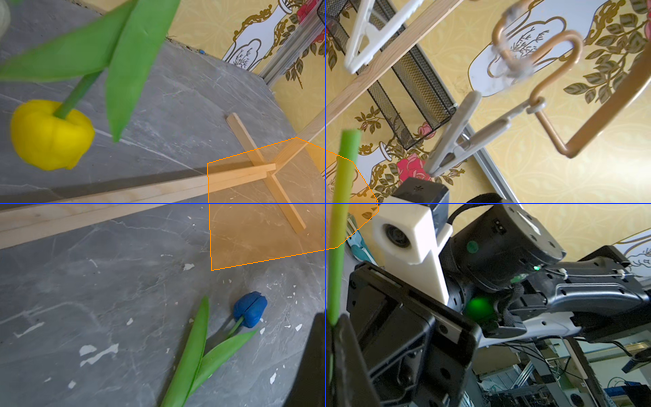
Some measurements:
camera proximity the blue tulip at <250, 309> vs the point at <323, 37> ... blue tulip at <250, 309>
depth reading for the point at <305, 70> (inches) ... 29.7
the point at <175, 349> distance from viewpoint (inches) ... 9.1
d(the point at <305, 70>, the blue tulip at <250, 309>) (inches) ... 27.8
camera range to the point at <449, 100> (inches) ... 23.5
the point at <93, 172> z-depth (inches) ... 9.8
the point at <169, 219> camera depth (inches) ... 11.3
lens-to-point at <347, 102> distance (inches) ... 15.1
